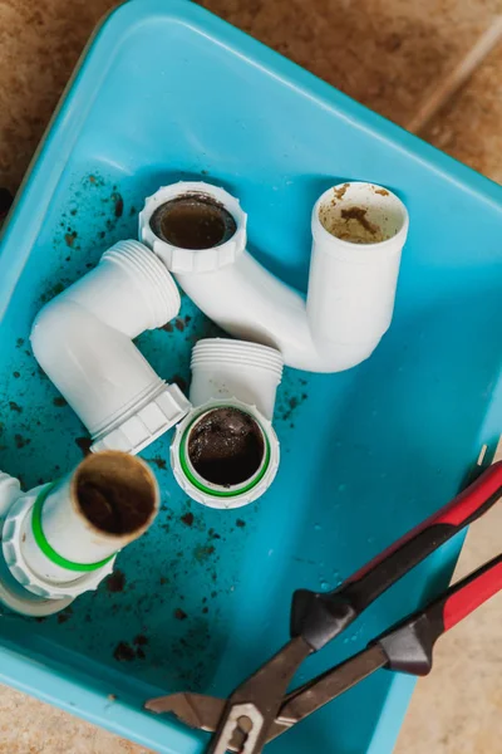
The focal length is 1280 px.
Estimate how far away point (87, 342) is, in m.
0.664
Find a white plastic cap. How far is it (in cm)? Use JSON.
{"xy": [213, 489], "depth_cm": 67.5}
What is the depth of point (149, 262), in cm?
68.5
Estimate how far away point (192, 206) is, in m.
0.705
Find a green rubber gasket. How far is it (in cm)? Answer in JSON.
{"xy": [210, 489], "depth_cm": 67.5}
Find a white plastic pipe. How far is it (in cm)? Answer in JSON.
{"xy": [333, 278], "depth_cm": 67.4}
